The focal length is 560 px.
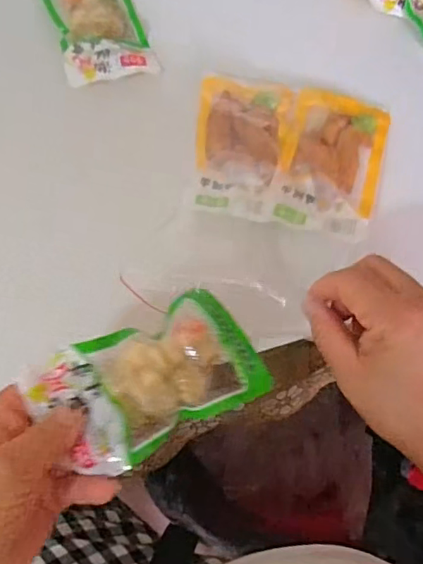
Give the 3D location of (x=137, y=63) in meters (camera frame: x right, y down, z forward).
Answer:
(-0.064, -0.192, 0.499)

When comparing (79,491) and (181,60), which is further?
(181,60)

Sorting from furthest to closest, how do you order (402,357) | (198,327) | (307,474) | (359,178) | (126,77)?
(307,474) > (126,77) > (359,178) > (198,327) > (402,357)

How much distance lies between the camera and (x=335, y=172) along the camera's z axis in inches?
17.54

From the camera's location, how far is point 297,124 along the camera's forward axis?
18.41 inches

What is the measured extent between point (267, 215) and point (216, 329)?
13.0 cm

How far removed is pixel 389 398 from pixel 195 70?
342 mm

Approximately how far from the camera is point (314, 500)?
683 mm

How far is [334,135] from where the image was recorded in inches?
17.92

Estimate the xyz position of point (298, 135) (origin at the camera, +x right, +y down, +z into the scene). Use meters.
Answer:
(0.072, -0.121, 0.461)

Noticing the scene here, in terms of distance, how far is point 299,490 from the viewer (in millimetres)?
687

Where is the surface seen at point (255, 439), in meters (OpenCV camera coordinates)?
(0.055, 0.198, 0.690)

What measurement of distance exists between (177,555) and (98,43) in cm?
44.2

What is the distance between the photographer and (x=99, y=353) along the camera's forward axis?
32.4 cm

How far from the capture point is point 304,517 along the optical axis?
2.250 ft

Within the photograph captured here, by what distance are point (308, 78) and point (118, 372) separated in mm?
332

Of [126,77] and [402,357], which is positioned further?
[126,77]

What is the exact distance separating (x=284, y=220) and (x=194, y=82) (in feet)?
0.538

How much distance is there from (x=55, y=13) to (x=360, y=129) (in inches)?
11.56

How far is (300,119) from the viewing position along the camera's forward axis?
0.470m

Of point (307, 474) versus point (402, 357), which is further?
point (307, 474)

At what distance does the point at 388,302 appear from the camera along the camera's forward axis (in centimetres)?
29.8

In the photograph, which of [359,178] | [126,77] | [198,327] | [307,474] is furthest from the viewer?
[307,474]
